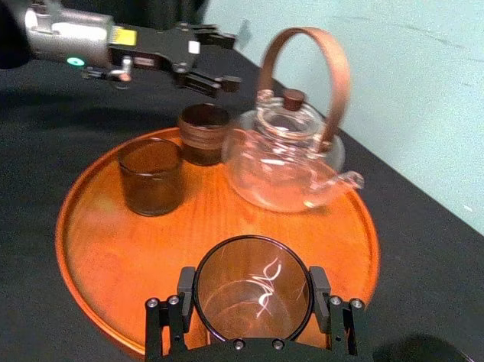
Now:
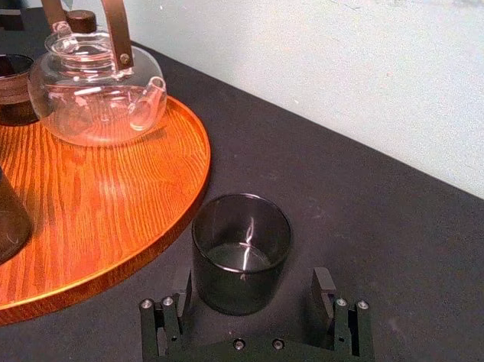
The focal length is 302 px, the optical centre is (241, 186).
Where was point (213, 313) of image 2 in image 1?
out of view
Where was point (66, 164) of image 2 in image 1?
[236, 219]
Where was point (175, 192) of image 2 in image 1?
[335, 284]
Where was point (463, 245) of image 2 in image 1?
out of view
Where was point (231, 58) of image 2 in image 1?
[400, 141]
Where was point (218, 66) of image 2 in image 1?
[381, 143]
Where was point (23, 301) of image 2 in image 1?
out of view
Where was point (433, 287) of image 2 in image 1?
out of view
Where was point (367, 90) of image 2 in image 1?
out of view
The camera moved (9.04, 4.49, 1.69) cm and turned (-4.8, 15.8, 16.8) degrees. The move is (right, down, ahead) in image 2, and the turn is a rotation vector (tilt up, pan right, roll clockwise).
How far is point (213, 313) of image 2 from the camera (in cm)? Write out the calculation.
In image 1: out of view, so can't triangulate
Depth by eye ~ 20.8 cm
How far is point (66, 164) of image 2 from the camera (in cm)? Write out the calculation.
In image 1: (236, 219)
Lens distortion: small
Corrected for the turn = (236, 219) rotated by (4.8, -15.8, -16.8) degrees = (158, 207)
Shift in x = 158 - 66 = 92 px
Pixels from centre = 158 - 241 = -83 px
Depth = (focal length * move right - pixels from centre * move ahead) / shift = (302 * 9.04 - (-83) * 1.69) / 92 = (2730.08 - (-140.27)) / 92 = 2870.35 / 92 = 31.2 cm
